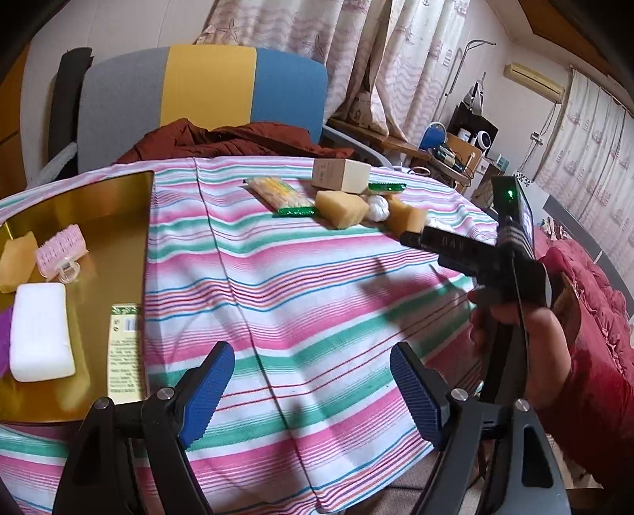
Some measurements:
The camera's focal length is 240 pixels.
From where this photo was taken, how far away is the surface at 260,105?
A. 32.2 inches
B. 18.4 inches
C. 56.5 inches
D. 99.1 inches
A. 32.2 inches

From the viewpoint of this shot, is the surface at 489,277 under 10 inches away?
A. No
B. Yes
B. Yes

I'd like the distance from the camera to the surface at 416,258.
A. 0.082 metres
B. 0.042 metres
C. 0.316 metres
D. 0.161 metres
C. 0.316 metres

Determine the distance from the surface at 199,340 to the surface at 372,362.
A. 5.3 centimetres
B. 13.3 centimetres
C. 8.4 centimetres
B. 13.3 centimetres

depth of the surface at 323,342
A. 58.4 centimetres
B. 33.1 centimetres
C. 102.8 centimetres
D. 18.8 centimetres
D. 18.8 centimetres

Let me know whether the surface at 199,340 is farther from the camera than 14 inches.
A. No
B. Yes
A. No

